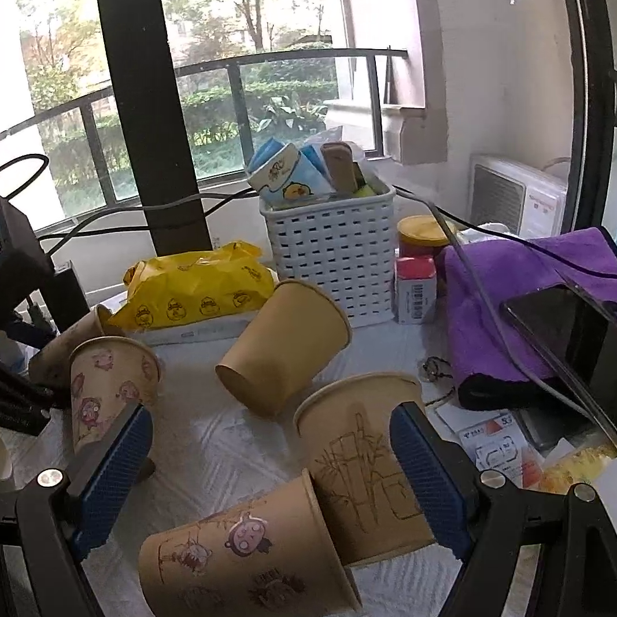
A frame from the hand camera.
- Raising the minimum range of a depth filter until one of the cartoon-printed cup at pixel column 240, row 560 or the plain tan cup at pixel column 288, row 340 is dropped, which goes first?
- The cartoon-printed cup
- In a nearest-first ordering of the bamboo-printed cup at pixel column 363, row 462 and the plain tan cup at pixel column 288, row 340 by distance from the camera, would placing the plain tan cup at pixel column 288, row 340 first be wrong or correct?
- Wrong
